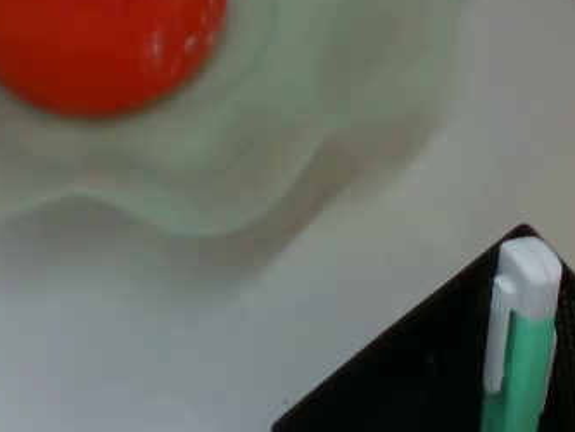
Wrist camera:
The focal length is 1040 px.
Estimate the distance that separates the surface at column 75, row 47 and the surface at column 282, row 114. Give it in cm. 7.3 centimeters
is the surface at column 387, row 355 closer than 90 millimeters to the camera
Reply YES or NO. NO
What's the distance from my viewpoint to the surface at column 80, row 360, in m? 0.321 meters
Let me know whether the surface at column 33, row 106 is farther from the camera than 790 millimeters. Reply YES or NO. NO
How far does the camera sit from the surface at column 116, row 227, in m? 0.339 meters
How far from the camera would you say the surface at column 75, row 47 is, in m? 0.315 meters
